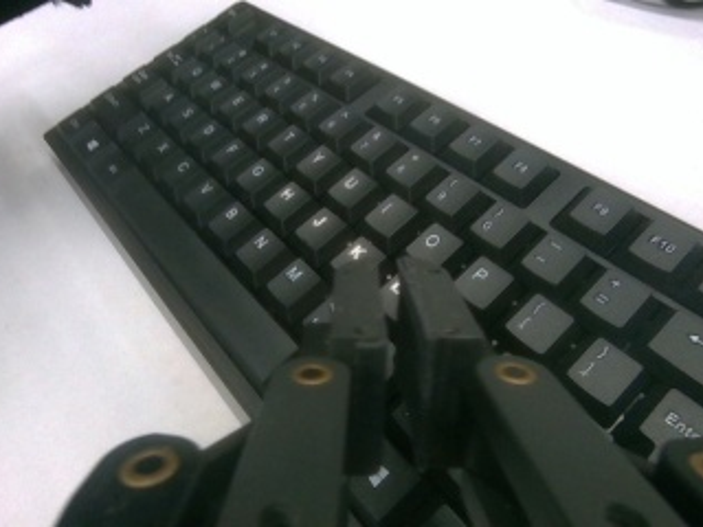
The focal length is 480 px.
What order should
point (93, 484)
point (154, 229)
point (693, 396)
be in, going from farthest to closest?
1. point (154, 229)
2. point (693, 396)
3. point (93, 484)

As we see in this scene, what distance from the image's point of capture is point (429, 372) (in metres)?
0.074

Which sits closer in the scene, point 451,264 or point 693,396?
point 693,396

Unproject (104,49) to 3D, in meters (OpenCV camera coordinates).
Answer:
(-0.156, -0.135, 0.296)

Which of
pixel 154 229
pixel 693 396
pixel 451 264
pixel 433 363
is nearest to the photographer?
pixel 433 363

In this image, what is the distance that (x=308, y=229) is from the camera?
6.29 inches

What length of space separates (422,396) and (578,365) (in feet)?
0.206

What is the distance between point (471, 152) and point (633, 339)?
76 millimetres

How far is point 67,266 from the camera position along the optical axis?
0.199 m

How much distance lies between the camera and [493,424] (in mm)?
62

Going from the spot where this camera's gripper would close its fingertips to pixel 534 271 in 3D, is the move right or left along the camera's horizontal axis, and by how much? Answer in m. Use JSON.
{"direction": "right", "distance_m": 0.045}

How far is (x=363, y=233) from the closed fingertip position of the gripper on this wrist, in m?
0.050

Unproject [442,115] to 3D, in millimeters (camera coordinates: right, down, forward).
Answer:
(33, -54, 175)

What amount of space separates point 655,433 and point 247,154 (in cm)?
15.7

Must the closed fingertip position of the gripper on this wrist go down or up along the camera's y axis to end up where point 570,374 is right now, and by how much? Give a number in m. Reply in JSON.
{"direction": "down", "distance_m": 0.021}

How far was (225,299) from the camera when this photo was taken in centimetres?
15.4

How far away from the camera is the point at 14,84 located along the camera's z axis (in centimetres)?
29.2

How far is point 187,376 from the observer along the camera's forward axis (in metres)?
0.161

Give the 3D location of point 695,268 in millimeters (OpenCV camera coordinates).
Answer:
(92, 1, 128)

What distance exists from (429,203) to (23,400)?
159 mm

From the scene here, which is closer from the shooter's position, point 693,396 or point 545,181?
point 693,396

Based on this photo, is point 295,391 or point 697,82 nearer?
point 295,391

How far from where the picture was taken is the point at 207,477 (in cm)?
5.6

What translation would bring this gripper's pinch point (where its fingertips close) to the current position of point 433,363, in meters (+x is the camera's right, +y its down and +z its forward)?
(0.006, 0.009, -0.039)

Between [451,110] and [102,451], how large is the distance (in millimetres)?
168

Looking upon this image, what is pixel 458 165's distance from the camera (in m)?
0.165

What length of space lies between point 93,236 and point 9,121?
0.410 ft
